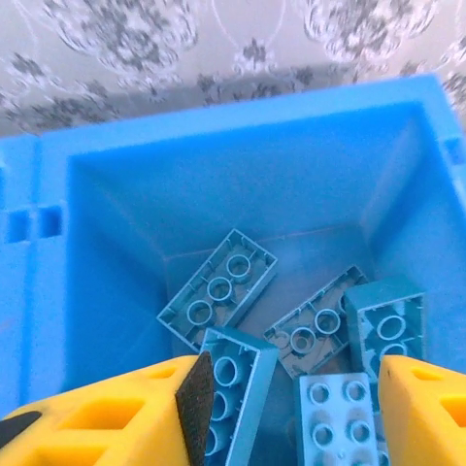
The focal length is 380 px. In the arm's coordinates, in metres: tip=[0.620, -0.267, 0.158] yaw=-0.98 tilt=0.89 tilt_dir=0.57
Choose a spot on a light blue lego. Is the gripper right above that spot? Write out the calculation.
Light blue lego: pixel (237, 272)
Where the gripper would land: (286, 395)
Offset right in the image ≈ -0.028 m
Offset up in the image ≈ 0.064 m
Image right, in the arm's axes = (cos(yaw), sin(yaw)) = (cos(-0.98), sin(-0.98)) = (0.557, -0.830)
Image up, in the arm's axes = (-sin(yaw), cos(yaw)) = (0.830, 0.557)
Move = offset right × image right + offset up × image up = -0.028 × (0.557, -0.830) + 0.064 × (0.830, 0.557) = (0.038, 0.059) m
Goal = tip + move = (0.620, -0.267) + (0.038, 0.059) = (0.658, -0.208) m
Length of the move = √(0.038² + 0.059²) = 0.070 m
Lined up (within 0.02 m)? 0.070 ≥ 0.02, so no
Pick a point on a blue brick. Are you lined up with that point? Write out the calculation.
Blue brick: pixel (336, 434)
Where the gripper would land: (286, 395)
Offset right in the image ≈ 0.020 m
Offset up in the image ≈ -0.016 m
Image right, in the arm's axes = (cos(yaw), sin(yaw)) = (cos(-0.98), sin(-0.98)) = (0.557, -0.830)
Image up, in the arm's axes = (-sin(yaw), cos(yaw)) = (0.830, 0.557)
Move = offset right × image right + offset up × image up = 0.020 × (0.557, -0.830) + (-0.016) × (0.830, 0.557) = (-0.002, -0.026) m
Goal = tip + move = (0.620, -0.267) + (-0.002, -0.026) = (0.618, -0.293) m
Length of the move = √((-0.002)² + (-0.026)²) = 0.026 m
Lined up (within 0.02 m)? 0.026 ≥ 0.02, so no
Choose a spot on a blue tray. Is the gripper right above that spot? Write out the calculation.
Blue tray: pixel (101, 217)
Where the gripper would land: (286, 395)
Offset right in the image ≈ -0.074 m
Offset up in the image ≈ 0.060 m
Image right, in the arm's axes = (cos(yaw), sin(yaw)) = (cos(-0.98), sin(-0.98)) = (0.557, -0.830)
Image up, in the arm's axes = (-sin(yaw), cos(yaw)) = (0.830, 0.557)
Move = offset right × image right + offset up × image up = -0.074 × (0.557, -0.830) + 0.060 × (0.830, 0.557) = (0.009, 0.095) m
Goal = tip + move = (0.620, -0.267) + (0.009, 0.095) = (0.629, -0.172) m
Length of the move = √(0.009² + 0.095²) = 0.095 m
Lined up (within 0.02 m)? 0.095 ≥ 0.02, so no
